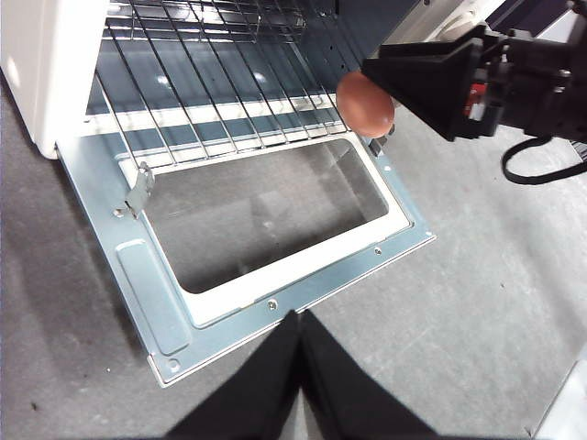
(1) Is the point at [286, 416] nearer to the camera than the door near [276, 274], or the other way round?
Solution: Should be the point at [286, 416].
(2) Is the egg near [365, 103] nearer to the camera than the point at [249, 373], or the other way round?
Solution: Should be the point at [249, 373].
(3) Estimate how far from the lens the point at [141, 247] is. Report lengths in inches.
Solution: Around 10.1 inches.
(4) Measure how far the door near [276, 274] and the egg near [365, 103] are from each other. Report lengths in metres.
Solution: I'd say 0.146 metres.
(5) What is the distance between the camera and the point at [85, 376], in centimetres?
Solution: About 24.8 centimetres from the camera.
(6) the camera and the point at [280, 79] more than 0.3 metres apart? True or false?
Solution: true
